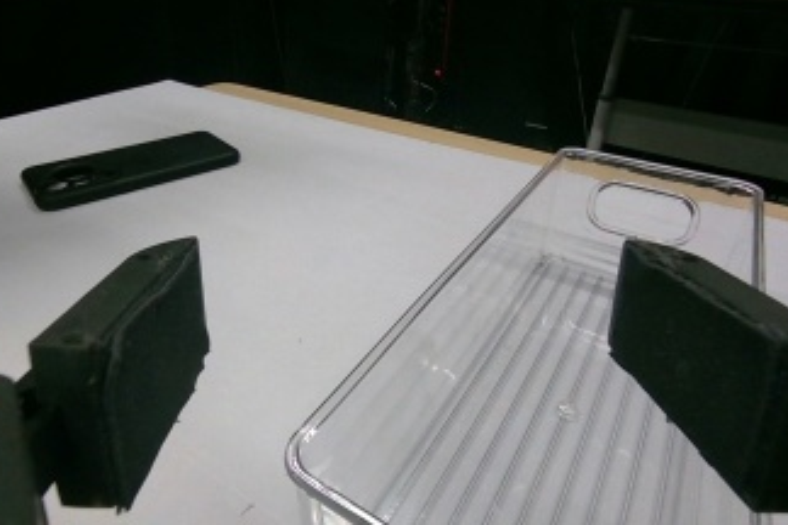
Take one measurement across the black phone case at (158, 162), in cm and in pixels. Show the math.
True span ≈ 16.0 cm
Opposite edges: (30, 191), (232, 146)
Apparent span = √((232 - 30)² + (191 - 146)²) = 207 px
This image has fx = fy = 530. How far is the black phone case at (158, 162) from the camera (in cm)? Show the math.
Distance = focal length × true span / apparent span = 530 × 16.0 / 207 = 41.0 cm
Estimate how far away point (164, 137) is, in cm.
51.8
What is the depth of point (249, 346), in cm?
26.5
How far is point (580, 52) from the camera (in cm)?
172.9
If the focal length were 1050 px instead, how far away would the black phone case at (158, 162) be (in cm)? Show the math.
Distance = focal length × true span / apparent span = 1050 × 16.0 / 207 = 81.2 cm
